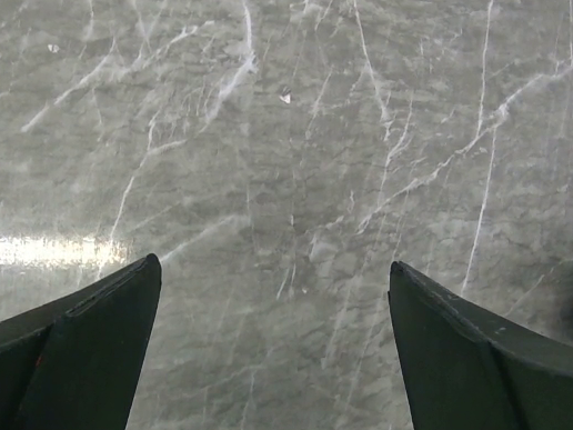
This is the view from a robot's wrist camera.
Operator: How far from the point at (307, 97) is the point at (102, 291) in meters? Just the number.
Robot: 0.294
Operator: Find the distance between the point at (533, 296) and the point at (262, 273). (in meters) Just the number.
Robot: 0.265
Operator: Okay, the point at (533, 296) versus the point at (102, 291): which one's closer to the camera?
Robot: point at (102, 291)
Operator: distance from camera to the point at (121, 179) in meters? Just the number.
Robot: 0.311
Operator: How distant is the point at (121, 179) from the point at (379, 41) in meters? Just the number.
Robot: 0.265
